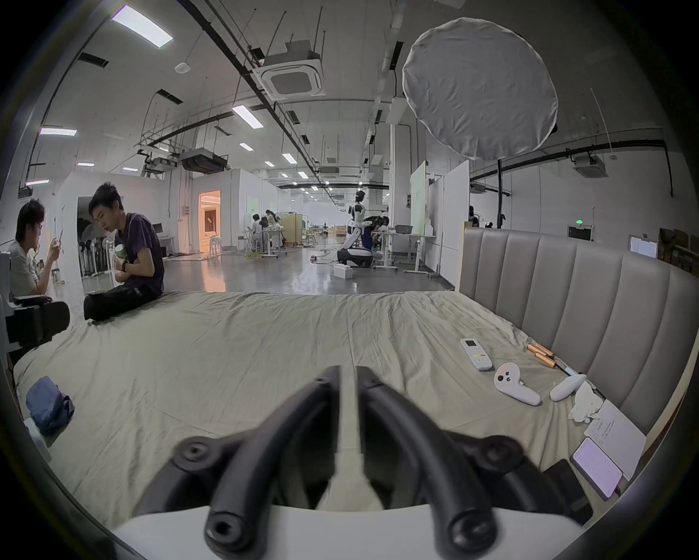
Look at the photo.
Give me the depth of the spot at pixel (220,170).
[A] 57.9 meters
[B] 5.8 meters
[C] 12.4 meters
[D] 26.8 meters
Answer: [B] 5.8 meters
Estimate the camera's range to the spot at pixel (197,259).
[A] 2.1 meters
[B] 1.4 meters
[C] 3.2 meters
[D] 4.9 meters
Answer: [D] 4.9 meters
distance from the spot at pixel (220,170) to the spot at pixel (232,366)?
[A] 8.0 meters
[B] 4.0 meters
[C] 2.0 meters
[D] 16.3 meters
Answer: [A] 8.0 meters
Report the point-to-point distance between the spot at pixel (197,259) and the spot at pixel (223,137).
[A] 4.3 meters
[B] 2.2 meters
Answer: [A] 4.3 meters
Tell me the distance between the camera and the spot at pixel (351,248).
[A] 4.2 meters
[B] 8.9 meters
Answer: [A] 4.2 meters
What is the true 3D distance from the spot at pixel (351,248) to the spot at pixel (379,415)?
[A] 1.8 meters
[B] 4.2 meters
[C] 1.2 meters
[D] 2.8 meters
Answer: [B] 4.2 meters
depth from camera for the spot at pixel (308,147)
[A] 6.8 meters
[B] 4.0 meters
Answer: [A] 6.8 meters
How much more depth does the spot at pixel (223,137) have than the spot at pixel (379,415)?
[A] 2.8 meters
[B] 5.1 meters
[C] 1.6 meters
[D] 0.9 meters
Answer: [B] 5.1 meters
